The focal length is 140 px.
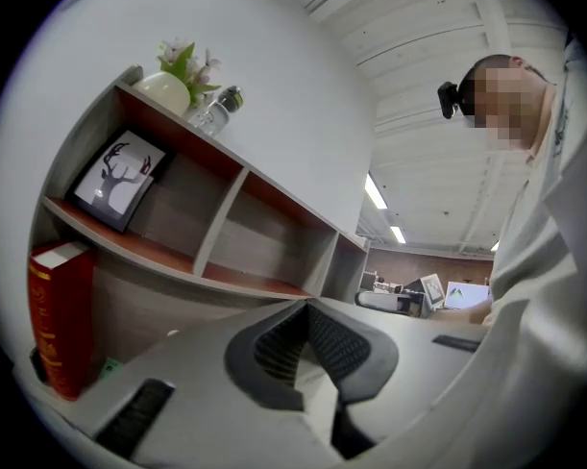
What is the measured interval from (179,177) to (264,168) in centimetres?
23.2

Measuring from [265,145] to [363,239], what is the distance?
0.51m

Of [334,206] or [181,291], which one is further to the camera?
[334,206]

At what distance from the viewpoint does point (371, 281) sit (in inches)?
100.29

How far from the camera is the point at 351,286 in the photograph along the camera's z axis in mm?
573

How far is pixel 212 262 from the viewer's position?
33.0 centimetres

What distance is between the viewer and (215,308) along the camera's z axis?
33.3 centimetres

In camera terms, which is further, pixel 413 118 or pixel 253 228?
pixel 413 118

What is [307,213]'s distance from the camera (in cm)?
37.7

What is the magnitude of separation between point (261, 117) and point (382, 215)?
3.48m

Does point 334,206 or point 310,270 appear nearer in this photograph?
point 310,270

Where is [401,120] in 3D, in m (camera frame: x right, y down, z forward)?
(1.181, -1.251, 1.097)

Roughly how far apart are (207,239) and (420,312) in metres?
0.39

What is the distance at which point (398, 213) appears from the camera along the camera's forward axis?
294.6 cm

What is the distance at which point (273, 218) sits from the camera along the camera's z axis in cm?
42.5

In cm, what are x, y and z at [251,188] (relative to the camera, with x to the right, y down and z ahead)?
(-10.2, -10.9, 33.1)

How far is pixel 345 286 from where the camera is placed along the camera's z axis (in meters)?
0.59

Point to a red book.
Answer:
(59, 316)
